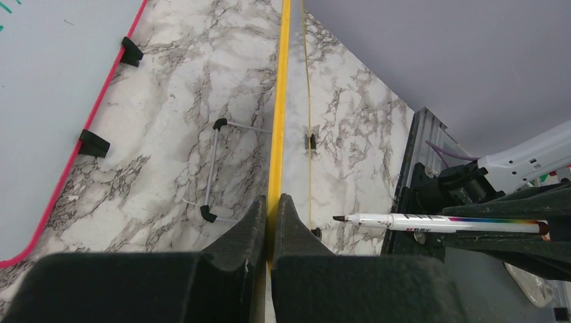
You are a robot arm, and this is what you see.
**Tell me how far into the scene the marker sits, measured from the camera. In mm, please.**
It's 175mm away.

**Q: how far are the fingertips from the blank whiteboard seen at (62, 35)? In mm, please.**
300mm from the fingertips.

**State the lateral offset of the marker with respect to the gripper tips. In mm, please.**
74mm to the right or so.

